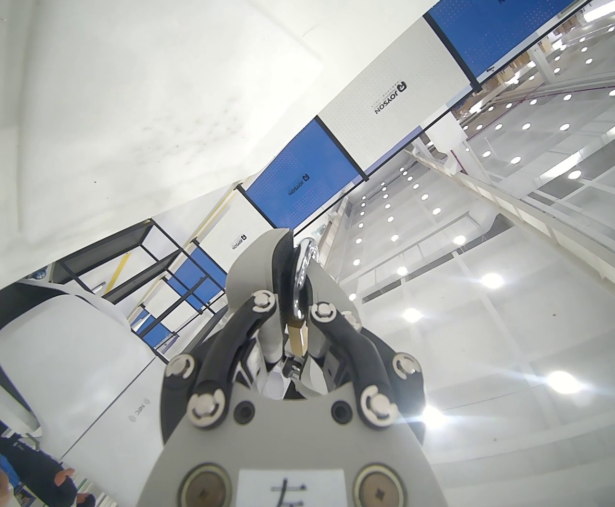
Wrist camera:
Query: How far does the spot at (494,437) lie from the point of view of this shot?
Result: 5.78m
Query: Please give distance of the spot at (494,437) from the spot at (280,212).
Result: 8.38m
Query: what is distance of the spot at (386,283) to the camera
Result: 10.13m
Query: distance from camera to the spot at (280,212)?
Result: 3.63m
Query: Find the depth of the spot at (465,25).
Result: 2.02m
